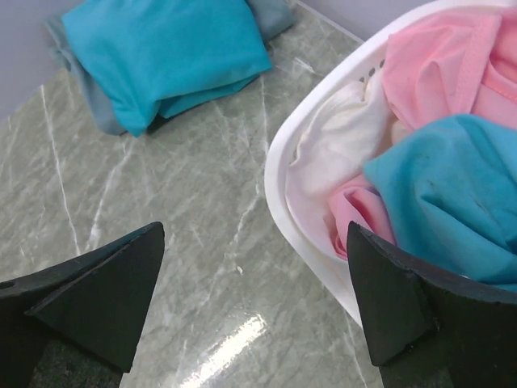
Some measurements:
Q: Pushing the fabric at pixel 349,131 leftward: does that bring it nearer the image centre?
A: yes
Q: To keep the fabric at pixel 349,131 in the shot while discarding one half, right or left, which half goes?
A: left
